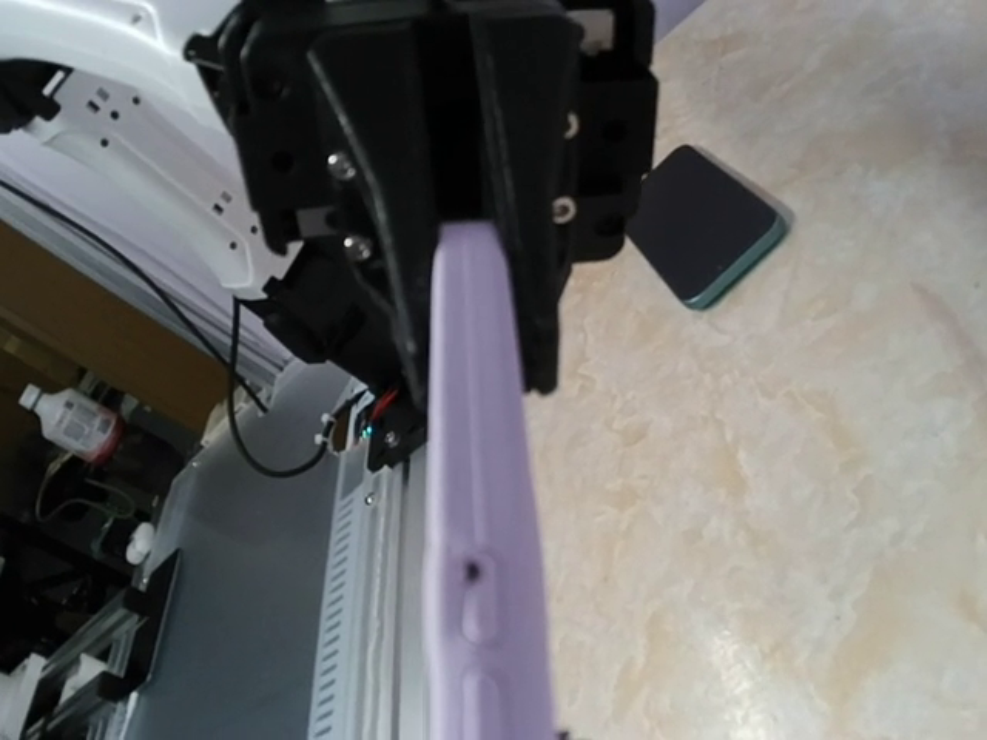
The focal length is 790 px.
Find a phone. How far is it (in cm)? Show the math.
Position in the image: (700, 227)
Edge pixels: (654, 267), (739, 182)
Apparent span = √((739 − 654)² + (267 − 182)²) = 120 px
Physical span ≈ 7.0 cm
Distance from the camera = focal length × physical span ÷ apparent span = 790 × 7.0 ÷ 120 = 46.1 cm
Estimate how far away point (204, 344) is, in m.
0.829
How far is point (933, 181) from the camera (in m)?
0.338
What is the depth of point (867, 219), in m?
0.359
